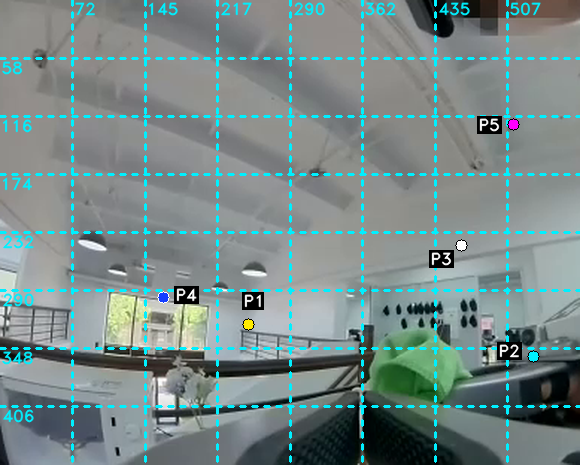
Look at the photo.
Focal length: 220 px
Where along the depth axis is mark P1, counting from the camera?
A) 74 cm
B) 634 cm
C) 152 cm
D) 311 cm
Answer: B
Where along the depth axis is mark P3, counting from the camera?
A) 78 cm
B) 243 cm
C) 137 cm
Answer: B
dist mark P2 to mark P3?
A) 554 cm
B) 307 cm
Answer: B
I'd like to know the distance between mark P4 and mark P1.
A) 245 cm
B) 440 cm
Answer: A
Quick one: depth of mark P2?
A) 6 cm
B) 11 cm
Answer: B
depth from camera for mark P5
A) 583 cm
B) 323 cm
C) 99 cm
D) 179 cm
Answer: D
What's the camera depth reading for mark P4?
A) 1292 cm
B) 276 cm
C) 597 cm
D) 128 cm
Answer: C
